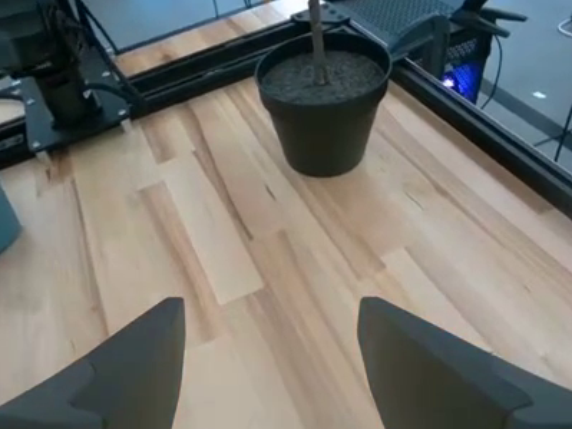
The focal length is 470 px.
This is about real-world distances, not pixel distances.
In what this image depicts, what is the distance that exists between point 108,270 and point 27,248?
10.1 centimetres

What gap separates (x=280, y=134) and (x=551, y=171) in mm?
237

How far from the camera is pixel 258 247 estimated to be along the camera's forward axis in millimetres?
418

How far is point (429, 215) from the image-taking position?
42.6 cm

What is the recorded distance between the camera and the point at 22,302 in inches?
15.67

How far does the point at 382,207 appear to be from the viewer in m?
0.437

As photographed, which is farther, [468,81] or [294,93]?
[468,81]

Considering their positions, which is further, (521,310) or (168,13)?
(168,13)

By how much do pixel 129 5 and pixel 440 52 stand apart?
111.00 inches

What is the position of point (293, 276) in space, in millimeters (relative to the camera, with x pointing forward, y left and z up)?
(393, -5, -52)

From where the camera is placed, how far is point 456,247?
400mm

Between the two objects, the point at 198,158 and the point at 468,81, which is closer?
the point at 198,158

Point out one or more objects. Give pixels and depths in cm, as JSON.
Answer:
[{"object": "dark pot", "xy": [326, 111], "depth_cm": 39.3}]

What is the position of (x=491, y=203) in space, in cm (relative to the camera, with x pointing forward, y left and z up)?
(42.8, -17.7, 0.9)

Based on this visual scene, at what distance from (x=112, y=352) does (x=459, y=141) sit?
1.544 feet

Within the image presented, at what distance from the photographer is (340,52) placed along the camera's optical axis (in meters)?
0.467

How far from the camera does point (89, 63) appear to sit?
58.8 centimetres

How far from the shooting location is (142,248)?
0.429m
